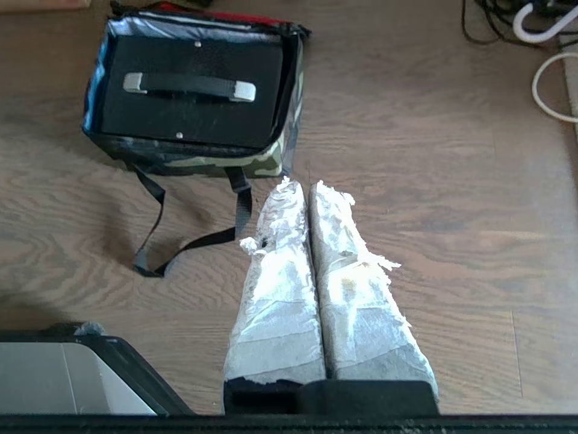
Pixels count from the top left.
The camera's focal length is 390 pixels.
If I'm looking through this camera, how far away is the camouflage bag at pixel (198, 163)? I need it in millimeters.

560 mm

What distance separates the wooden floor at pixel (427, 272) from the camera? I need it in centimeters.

65.2 cm

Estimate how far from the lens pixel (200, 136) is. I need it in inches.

21.8 in

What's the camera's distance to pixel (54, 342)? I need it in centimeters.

38.6 cm

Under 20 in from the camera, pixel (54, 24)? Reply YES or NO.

NO

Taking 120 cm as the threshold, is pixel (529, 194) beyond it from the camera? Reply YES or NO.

NO

